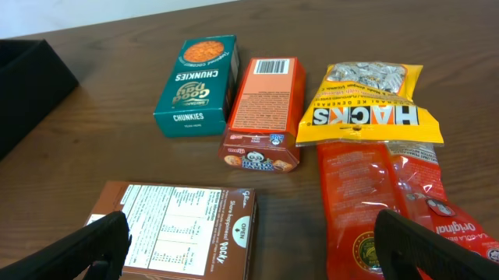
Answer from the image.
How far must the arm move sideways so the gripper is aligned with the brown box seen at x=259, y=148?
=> right 0.010 m
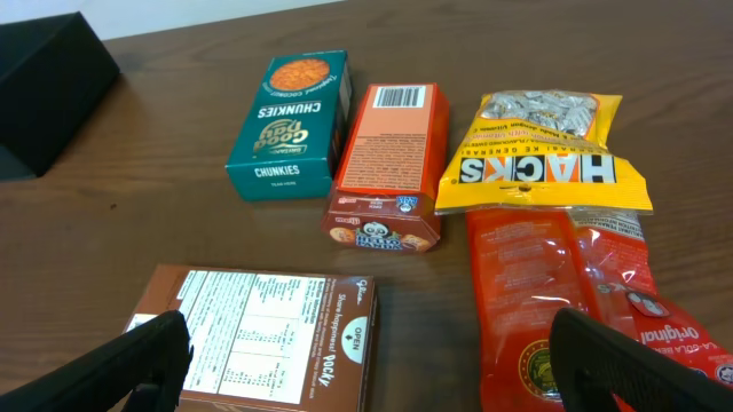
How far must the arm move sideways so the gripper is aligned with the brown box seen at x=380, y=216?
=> right 0.010 m
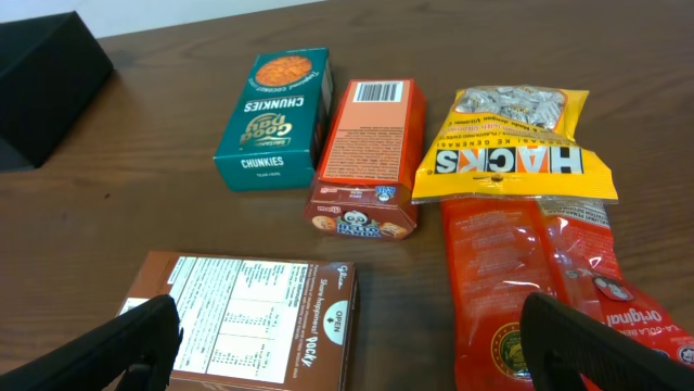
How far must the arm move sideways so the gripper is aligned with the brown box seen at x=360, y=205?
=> right 0.010 m
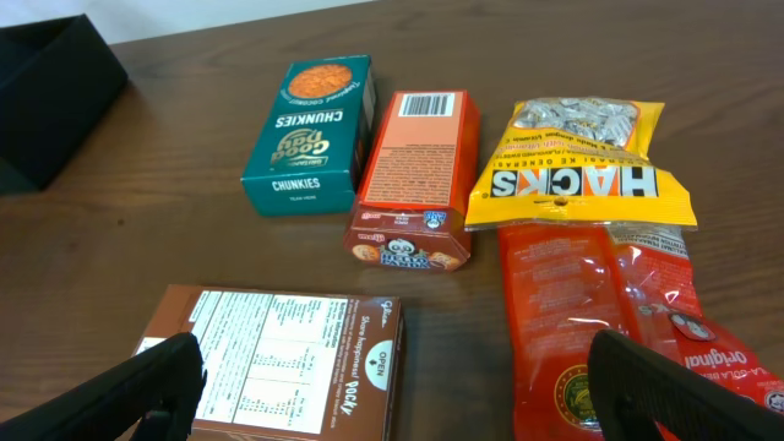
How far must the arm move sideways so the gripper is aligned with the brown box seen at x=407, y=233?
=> right 0.010 m
